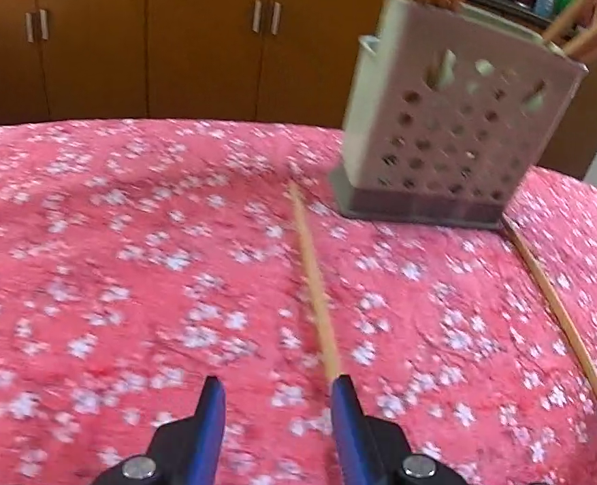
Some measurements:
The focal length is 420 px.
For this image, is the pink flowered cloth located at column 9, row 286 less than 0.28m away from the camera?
yes
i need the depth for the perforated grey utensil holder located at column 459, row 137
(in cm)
23.4cm.
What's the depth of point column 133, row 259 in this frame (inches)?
Maybe 8.3in.
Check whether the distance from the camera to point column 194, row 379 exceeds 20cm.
no
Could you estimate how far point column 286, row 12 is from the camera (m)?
It's roughly 1.174m from the lens.
